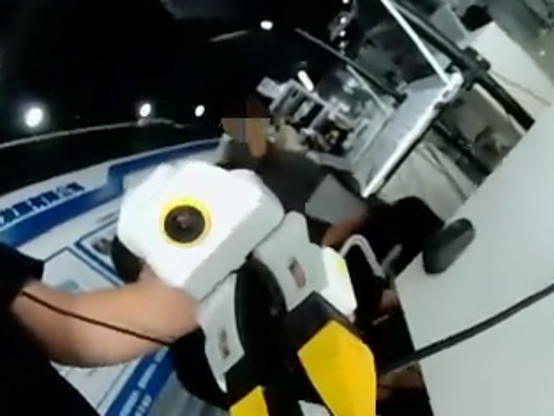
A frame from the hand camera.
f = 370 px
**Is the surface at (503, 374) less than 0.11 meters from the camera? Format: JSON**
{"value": false}

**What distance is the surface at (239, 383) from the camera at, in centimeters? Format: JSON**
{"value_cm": 15.1}

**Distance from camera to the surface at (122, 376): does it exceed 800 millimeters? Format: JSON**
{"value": true}

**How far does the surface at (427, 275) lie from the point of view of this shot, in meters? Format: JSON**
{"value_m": 0.518}

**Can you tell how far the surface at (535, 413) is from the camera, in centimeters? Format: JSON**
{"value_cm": 19.8}

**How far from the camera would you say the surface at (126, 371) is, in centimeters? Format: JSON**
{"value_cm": 138.0}

